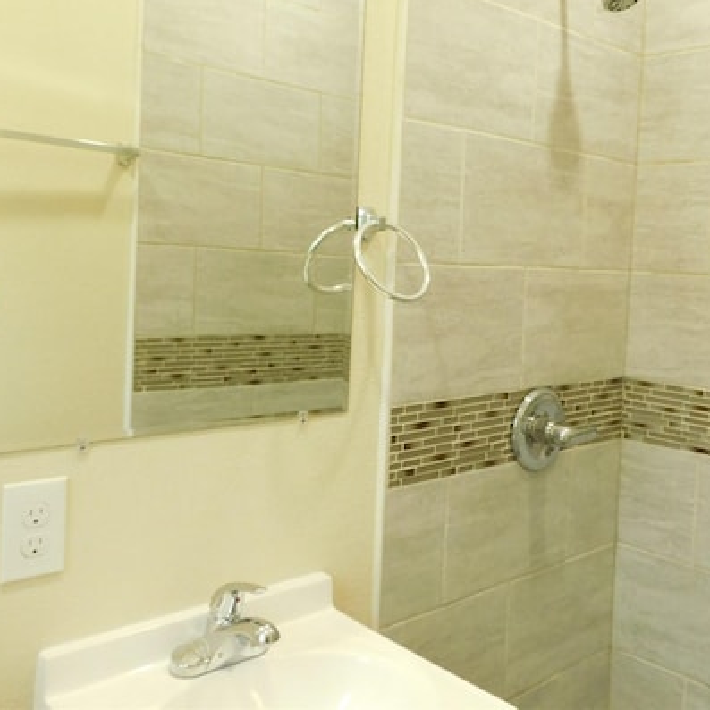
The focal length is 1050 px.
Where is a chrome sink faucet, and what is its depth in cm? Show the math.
Location: (226, 635)
Opposite edges: (177, 676), (263, 589)
Apparent size = √((263 − 177)² + (676 − 589)²) = 122 px
True size ≈ 14.2 cm
Depth = focal length × true size / apparent size = 1050 × 14.2 / 122 = 122.2 cm
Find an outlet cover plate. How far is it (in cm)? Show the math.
Location: (33, 530)
Opposite edges: (24, 578), (42, 480)
Apparent size = √((42 − 24)² + (578 − 480)²) = 100 px
True size ≈ 10.7 cm
Depth = focal length × true size / apparent size = 1050 × 10.7 / 100 = 112.3 cm
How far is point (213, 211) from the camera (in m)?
1.28
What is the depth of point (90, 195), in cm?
117.3
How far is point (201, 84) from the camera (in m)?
1.25
